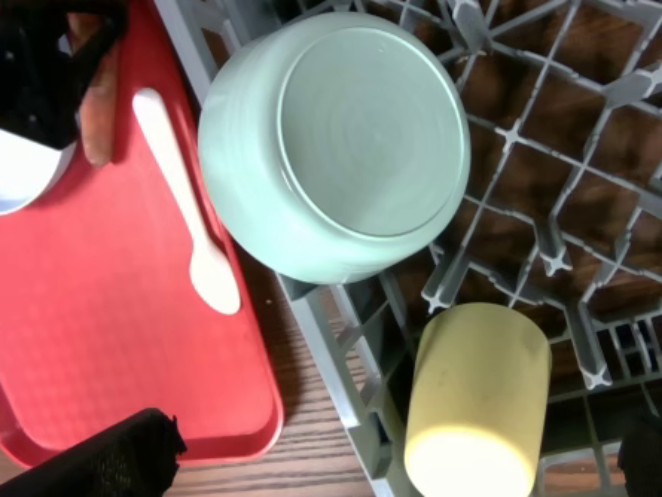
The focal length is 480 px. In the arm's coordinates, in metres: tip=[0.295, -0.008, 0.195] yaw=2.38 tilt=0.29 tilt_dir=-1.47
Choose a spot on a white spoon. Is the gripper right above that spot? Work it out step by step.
White spoon: at (210, 268)
Where the gripper would land: (471, 240)
Error right in the picture ≈ -0.174 m
Error up in the picture ≈ -0.029 m
Picture right, in the arm's axes = (cos(yaw), sin(yaw)) = (cos(2.38), sin(2.38)) = (-0.724, 0.690)
Picture up, in the arm's axes = (-sin(yaw), cos(yaw)) = (-0.690, -0.724)
Move = error right × picture right + error up × picture up = -0.174 × (-0.724, 0.690) + (-0.029) × (-0.690, -0.724) = (0.146, -0.099) m
New position = tip + move = (0.295, -0.008) + (0.146, -0.099) = (0.441, -0.107) m
Distance to move = √(0.146² + (-0.099)²) = 0.176 m
Lined up (within 0.02 m)? 0.176 ≥ 0.02, so no
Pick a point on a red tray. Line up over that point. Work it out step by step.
Red tray: at (88, 335)
Where the gripper would land: (471, 240)
Error right in the picture ≈ -0.302 m
Error up in the picture ≈ -0.098 m
Picture right, in the arm's axes = (cos(yaw), sin(yaw)) = (cos(2.38), sin(2.38)) = (-0.724, 0.690)
Picture up, in the arm's axes = (-sin(yaw), cos(yaw)) = (-0.690, -0.724)
Move = error right × picture right + error up × picture up = -0.302 × (-0.724, 0.690) + (-0.098) × (-0.690, -0.724) = (0.286, -0.137) m
New position = tip + move = (0.295, -0.008) + (0.286, -0.137) = (0.581, -0.145) m
Distance to move = √(0.286² + (-0.137)²) = 0.317 m
Lined up before the move (within 0.02 m)? 0.317 ≥ 0.02, so no
